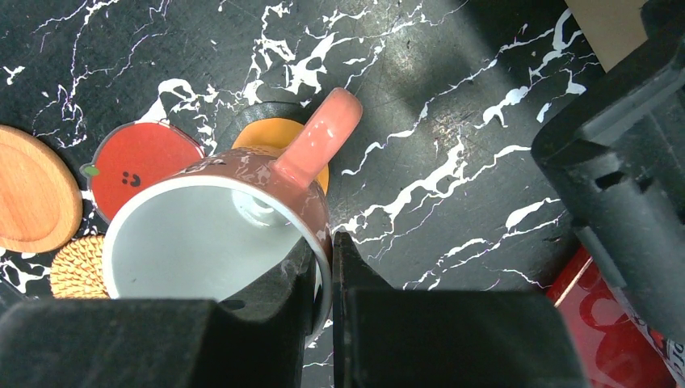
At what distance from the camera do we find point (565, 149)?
6.6 cm

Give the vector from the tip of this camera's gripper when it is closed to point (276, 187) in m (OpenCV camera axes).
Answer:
(-0.014, -0.021, -0.033)

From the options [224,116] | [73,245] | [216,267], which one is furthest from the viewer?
[73,245]

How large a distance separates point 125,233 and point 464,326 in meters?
0.122

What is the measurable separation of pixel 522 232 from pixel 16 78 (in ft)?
1.074

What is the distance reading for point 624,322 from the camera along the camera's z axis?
0.246 meters

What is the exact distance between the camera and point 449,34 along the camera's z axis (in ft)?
0.619

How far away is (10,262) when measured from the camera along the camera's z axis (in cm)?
25.6

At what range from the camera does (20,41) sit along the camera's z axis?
0.200m

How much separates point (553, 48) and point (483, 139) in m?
0.059

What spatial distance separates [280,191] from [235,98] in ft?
0.377

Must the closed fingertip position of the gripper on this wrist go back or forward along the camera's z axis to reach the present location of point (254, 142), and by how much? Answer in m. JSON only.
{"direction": "forward", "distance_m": 0.062}

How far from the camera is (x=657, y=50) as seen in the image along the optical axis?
7.1 cm

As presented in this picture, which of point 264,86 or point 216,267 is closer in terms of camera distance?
point 216,267

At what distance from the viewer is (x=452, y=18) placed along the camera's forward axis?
0.610ft

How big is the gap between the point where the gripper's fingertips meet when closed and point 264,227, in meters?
0.046

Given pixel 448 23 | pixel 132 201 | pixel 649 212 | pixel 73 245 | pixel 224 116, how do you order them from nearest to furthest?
pixel 649 212 < pixel 132 201 < pixel 448 23 < pixel 224 116 < pixel 73 245

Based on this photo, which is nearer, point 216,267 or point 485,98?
point 216,267

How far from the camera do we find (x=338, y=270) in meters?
0.099

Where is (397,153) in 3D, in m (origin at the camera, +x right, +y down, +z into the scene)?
(0.033, -0.027, 0.213)

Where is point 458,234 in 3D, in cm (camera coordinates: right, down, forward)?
(7.6, 2.5, 23.1)

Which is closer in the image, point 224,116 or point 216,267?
point 216,267

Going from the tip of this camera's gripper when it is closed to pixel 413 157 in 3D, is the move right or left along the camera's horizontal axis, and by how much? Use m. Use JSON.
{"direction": "right", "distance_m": 0.051}

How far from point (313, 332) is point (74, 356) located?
0.081 m

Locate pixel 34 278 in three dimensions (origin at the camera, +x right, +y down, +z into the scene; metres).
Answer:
(-0.232, 0.061, 0.260)

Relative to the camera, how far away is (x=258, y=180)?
113mm

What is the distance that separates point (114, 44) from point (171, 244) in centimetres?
13.4
